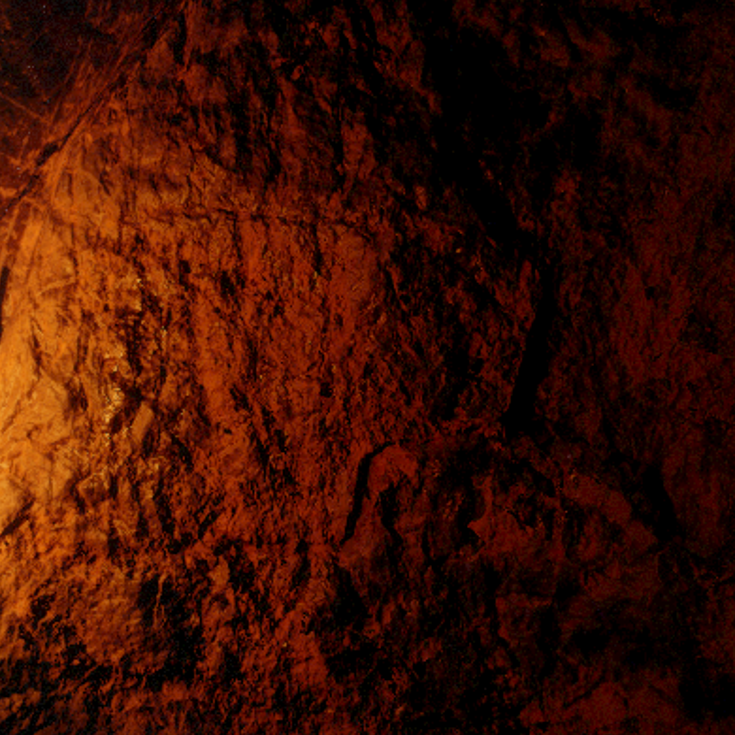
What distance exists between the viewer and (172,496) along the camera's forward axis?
2354 millimetres

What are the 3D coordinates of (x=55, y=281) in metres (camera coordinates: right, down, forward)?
(-1.36, -0.37, 2.68)

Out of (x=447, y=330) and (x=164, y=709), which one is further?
(x=164, y=709)

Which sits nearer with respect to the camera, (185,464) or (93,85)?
(185,464)

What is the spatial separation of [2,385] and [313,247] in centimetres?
169

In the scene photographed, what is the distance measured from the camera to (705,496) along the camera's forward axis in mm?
1481

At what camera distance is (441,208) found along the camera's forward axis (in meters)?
1.90

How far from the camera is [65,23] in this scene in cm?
365

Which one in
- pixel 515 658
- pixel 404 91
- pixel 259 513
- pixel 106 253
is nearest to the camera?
pixel 515 658

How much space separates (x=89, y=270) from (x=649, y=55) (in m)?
2.21

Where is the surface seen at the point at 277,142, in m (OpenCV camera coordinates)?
(-0.32, -0.80, 2.21)

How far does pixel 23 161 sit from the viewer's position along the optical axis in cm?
358

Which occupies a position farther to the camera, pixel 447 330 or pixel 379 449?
pixel 379 449

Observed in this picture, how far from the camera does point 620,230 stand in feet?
5.48

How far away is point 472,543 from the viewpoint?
1.92 metres

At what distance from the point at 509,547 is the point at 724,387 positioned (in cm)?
77

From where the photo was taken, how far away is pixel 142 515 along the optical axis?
2.38 metres

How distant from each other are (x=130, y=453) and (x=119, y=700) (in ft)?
3.12

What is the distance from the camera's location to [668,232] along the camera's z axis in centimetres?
161

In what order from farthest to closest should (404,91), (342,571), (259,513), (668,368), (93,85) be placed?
1. (93,85)
2. (259,513)
3. (342,571)
4. (404,91)
5. (668,368)

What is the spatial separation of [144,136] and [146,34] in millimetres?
649

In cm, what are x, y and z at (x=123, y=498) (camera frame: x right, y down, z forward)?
(-98, 53, 241)

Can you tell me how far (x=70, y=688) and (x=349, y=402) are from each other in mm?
1590
